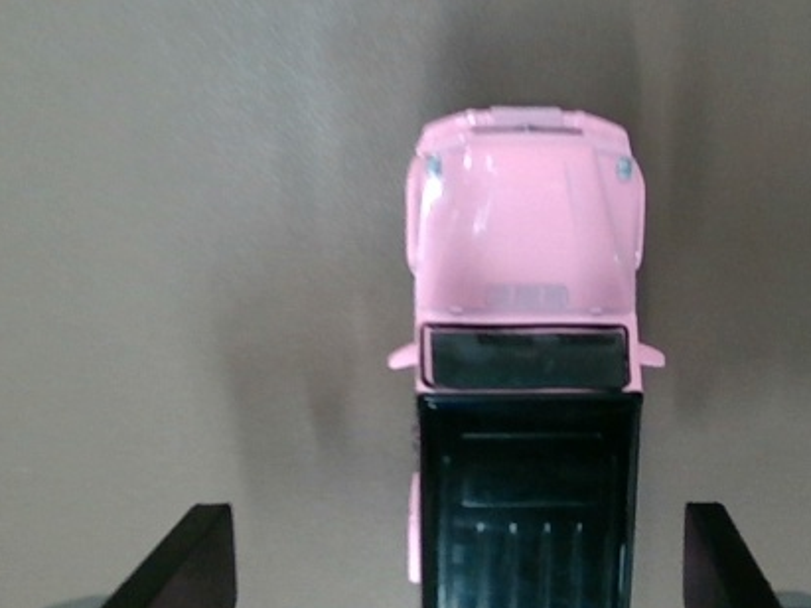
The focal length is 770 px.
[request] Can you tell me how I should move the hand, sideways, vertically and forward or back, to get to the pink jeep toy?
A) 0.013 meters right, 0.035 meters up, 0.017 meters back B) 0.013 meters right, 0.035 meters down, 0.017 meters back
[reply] A) 0.013 meters right, 0.035 meters up, 0.017 meters back
